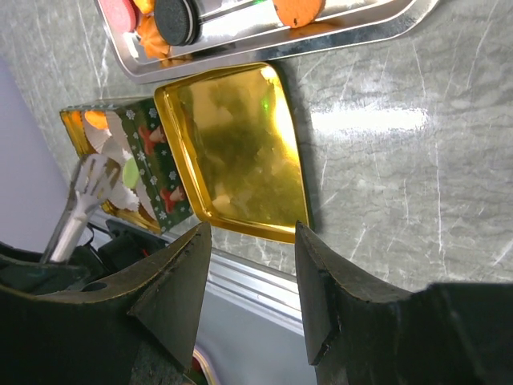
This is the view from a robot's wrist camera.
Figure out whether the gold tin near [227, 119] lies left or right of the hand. left
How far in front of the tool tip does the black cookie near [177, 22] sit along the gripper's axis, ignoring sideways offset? ~21.4 centimetres
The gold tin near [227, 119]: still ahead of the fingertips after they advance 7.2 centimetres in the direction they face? yes
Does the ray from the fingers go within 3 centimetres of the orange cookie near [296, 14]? no
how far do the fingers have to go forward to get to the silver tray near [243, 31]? ~18.7 centimetres
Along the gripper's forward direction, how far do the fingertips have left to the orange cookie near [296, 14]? ~15.5 centimetres
